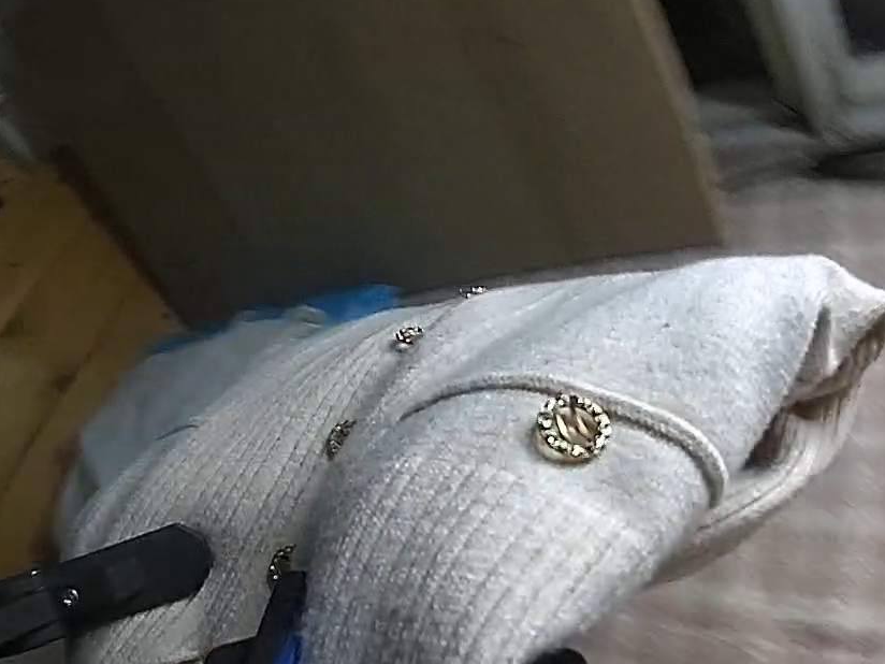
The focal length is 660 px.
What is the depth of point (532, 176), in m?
0.428
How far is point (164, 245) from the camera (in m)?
0.716
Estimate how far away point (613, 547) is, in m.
0.100
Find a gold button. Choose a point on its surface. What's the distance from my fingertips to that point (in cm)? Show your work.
Where the fingertips would meet: at (397, 605), depth ~ 12.9 cm
Gold button: at (575, 426), depth ~ 11.1 cm
Ahead = object depth - fingertip depth = 11.1 - 12.9 = -1.8 cm
Right of the fingertips ~ 3.0 cm
Down from the fingertips ~ -3.6 cm
Total distance = sqrt(ahead**2 + right**2 + down**2) = sqrt((-1.8)**2 + 3.0**2 + (-3.6)**2) = 5.0 cm
